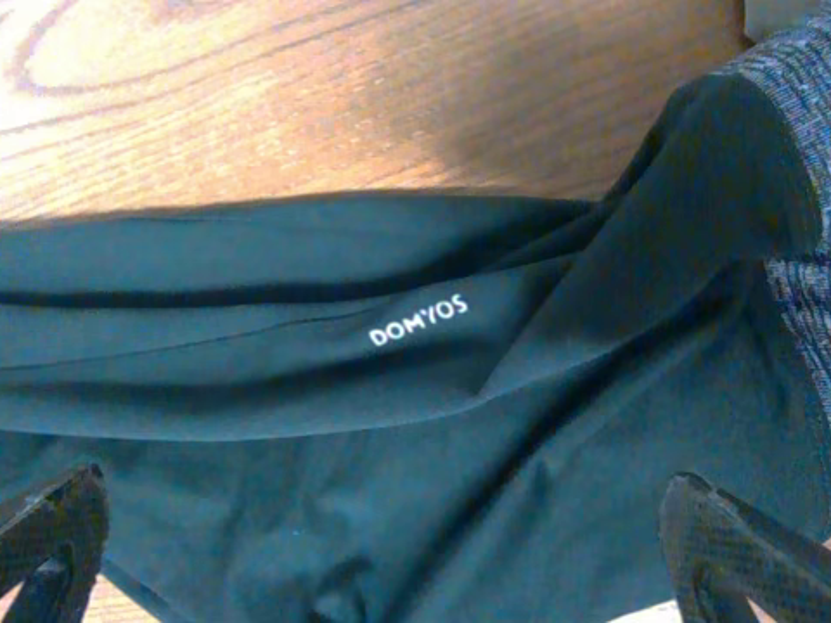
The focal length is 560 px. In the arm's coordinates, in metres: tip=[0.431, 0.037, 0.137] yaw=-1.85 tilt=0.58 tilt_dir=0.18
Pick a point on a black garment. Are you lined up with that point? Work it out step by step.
Black garment: at (414, 478)
Going straight down, the gripper lands at: (484, 423)
Offset right in the picture: about -0.030 m
Offset up in the picture: about -0.024 m
Picture right, in the arm's axes = (cos(yaw), sin(yaw)) = (cos(-1.85), sin(-1.85)) = (-0.276, -0.961)
Picture up, in the arm's axes = (-sin(yaw), cos(yaw)) = (0.961, -0.276)
Move = offset right * picture right + offset up * picture up = -0.030 * (-0.276, -0.961) + (-0.024) * (0.961, -0.276) = (-0.015, 0.035) m
New position = tip + move = (0.431, 0.037) + (-0.015, 0.035) = (0.416, 0.072) m
Distance to move = sqrt((-0.015)^2 + 0.035^2) = 0.038 m
Lined up (within 0.02 m)? 0.038 >= 0.02, so no
